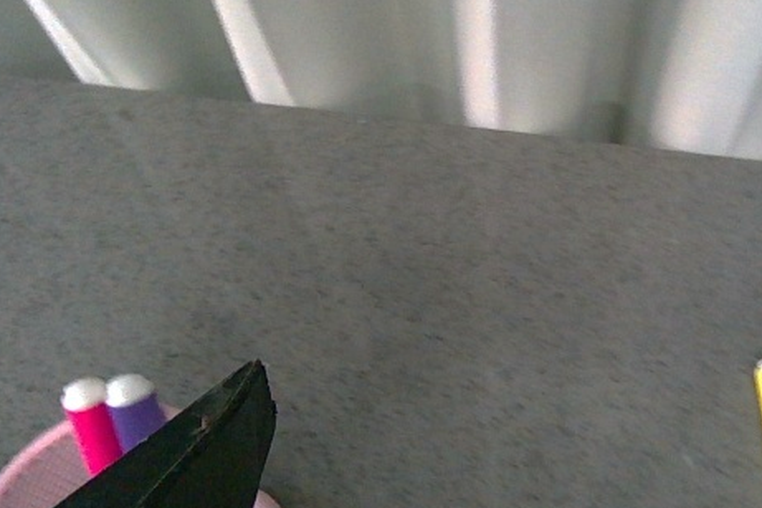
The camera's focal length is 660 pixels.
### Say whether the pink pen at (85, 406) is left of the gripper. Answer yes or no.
yes

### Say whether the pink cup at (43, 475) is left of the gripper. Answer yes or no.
yes

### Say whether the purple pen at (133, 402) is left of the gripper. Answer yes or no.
yes

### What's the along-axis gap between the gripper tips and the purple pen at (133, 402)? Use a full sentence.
Counting only the direction the gripper points, the purple pen at (133, 402) is ahead of the jaw tips by 0.099m.

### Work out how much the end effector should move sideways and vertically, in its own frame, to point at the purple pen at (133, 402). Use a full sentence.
The in-plane displacement from the gripper axis to the purple pen at (133, 402) amounts to 0.133m to the left and 0.102m down.

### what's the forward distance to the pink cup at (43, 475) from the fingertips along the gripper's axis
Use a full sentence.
For the fingertips to be even with the pink cup at (43, 475), the arm must advance 0.094m.

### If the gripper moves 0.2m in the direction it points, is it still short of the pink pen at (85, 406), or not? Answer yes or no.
no

